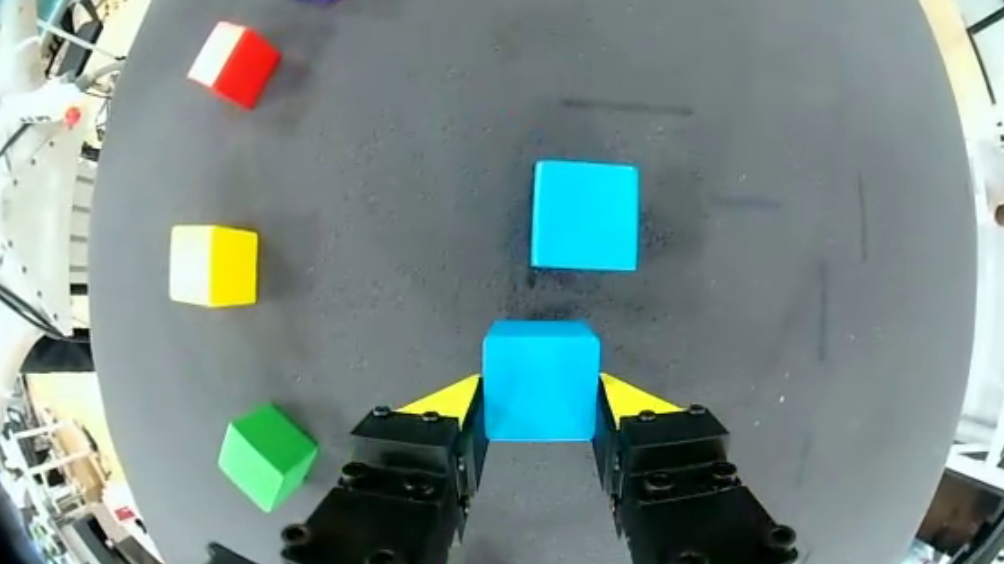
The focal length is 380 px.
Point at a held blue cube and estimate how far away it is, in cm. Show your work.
Pixel: (539, 379)
Endpoints: (482, 381), (597, 381)
Size in the image = 597 - 482 = 115 px
True size ~ 2.9 cm
Distance = focal length * true size / size in the image = 380 * 2.9 / 115 = 9.6 cm
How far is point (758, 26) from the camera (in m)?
0.148
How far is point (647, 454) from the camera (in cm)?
6.2
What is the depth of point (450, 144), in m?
0.135
